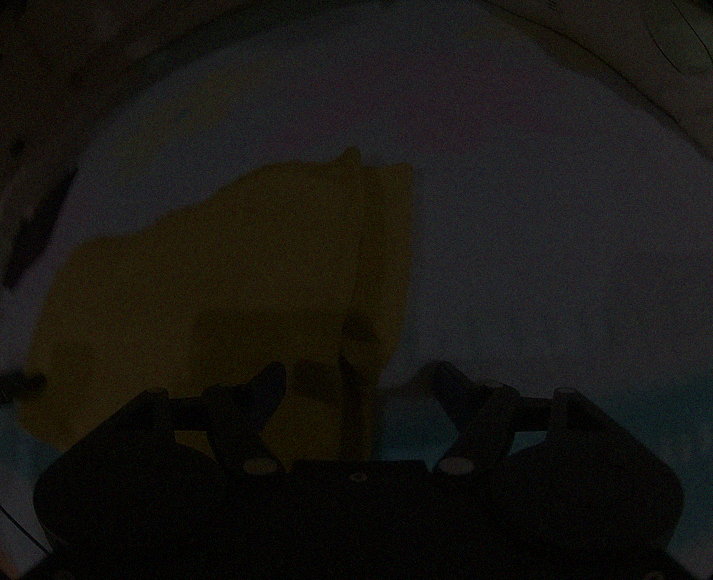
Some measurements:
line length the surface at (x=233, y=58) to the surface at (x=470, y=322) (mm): 592
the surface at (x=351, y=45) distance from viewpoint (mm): 336
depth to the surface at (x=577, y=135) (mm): 181
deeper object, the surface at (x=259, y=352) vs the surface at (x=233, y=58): surface at (x=233, y=58)
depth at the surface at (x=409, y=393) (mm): 137
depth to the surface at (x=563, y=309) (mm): 135
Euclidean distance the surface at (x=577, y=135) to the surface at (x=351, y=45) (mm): 309
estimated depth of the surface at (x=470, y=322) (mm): 144
